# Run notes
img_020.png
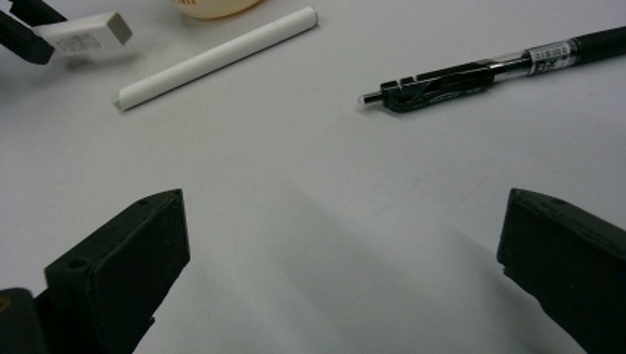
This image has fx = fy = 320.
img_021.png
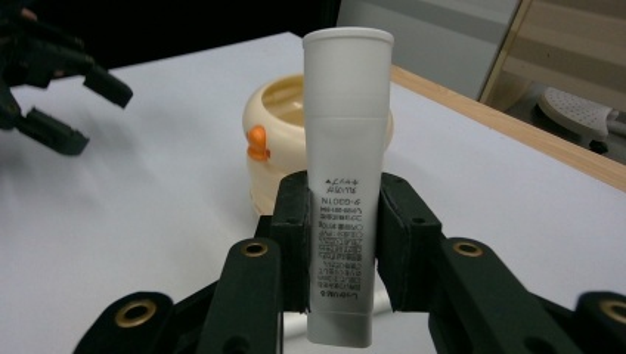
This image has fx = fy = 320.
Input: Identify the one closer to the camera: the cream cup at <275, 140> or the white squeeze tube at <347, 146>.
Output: The white squeeze tube.
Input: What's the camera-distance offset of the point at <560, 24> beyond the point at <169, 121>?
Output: Around 29.1 inches.
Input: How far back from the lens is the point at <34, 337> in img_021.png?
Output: Around 7.3 inches.
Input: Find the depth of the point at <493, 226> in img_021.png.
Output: Around 10.6 inches.
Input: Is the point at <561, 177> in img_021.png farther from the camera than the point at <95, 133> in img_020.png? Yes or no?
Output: Yes.
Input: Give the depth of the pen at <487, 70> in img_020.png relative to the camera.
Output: Around 5.7 inches.
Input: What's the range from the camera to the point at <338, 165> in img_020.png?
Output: Around 5.7 inches.
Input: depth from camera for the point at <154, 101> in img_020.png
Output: Around 8.3 inches.
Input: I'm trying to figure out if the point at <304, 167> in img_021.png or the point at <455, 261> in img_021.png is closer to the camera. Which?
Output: The point at <455, 261> in img_021.png.
